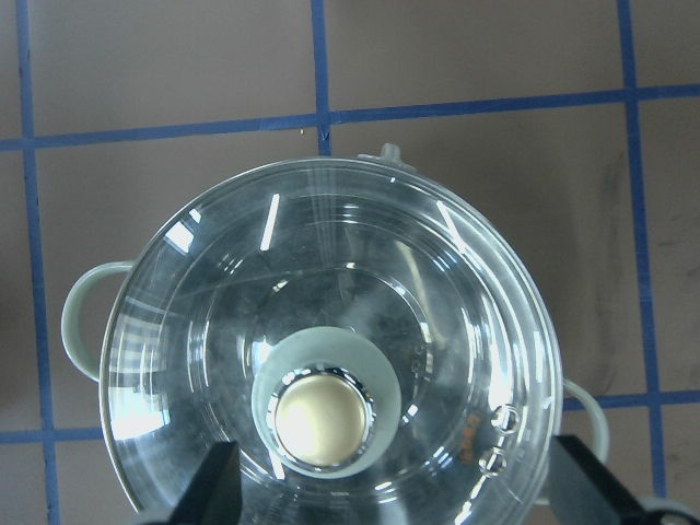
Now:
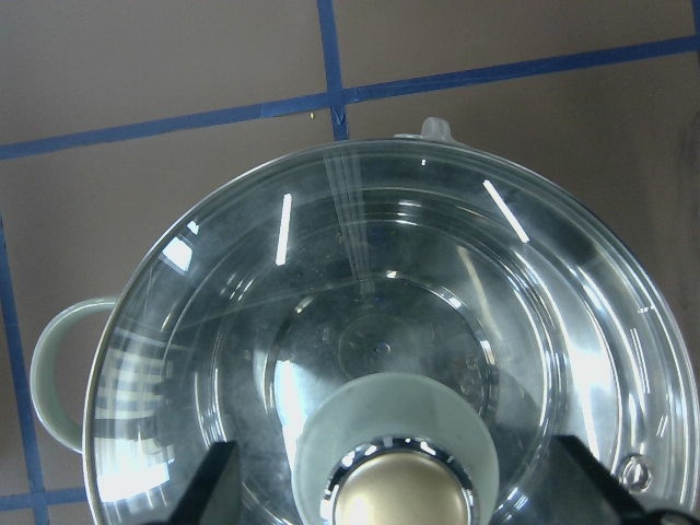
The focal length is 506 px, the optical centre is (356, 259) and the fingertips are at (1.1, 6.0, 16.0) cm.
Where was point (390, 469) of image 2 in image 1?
[319, 386]
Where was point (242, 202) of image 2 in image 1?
[233, 196]
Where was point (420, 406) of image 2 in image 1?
[348, 350]
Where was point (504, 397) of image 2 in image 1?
[436, 372]
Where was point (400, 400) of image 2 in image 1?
[333, 344]
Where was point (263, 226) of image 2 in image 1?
[250, 217]
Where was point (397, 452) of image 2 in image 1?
[326, 375]
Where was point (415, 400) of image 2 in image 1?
[344, 346]
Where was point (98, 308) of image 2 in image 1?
[118, 270]
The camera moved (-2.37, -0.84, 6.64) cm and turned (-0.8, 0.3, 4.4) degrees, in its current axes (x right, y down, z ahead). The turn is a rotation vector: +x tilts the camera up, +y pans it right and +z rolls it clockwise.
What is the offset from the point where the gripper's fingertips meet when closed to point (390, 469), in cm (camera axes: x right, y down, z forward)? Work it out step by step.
Match in image 1: (319, 386)
Lens distortion: small
Without the rotation = (319, 386) rotated by (0.8, -0.3, -4.4) degrees = (326, 381)
Disparity in y = 381 - 469 = -88 px
Pixels from centre = 381 - 259 = 122 px
Depth = (focal length * move down - pixels from centre * move ahead) / disparity = (506 * (-0.84) - 122 * 6.64) / (-88) = (-425.04 - 810.08) / (-88) = -1235.12 / (-88) = 14.0 cm
Right of the camera = (x - centre x) * depth / focal length = (390 - 356) * 14.0 / 506 = 0.9 cm
Down from the camera = (y - centre y) * depth / focal length = (469 - 259) * 14.0 / 506 = 5.8 cm
Offset = (right, down, depth) - fingertips = (0.9, 5.8, 14.0) - (1.1, 6.0, 16.0) = (-0.2, -0.2, -2.0) cm
Between the fingers? yes
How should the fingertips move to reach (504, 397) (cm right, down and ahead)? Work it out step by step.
Match in image 1: (436, 372)
Lens distortion: small
Without the rotation = (436, 372) rotated by (0.8, -0.3, -4.4) degrees = (441, 358)
Disparity in x = 441 - 504 = -63 px
Pixels from centre = 441 - 356 = 85 px
Depth = (focal length * move right - pixels from centre * move ahead) / disparity = (506 * (-2.37) - 85 * 6.64) / (-63) = (-1199.22 - 564.4) / (-63) = -1763.62 / (-63) = 28.0 cm
Right of the camera = (x - centre x) * depth / focal length = (504 - 356) * 28.0 / 506 = 8.2 cm
Down from the camera = (y - centre y) * depth / focal length = (397 - 259) * 28.0 / 506 = 7.6 cm
Offset = (right, down, depth) - fingertips = (8.2, 7.6, 28.0) - (1.1, 6.0, 16.0) = (7.1, 1.6, 12.0) cm
Between the fingers? no
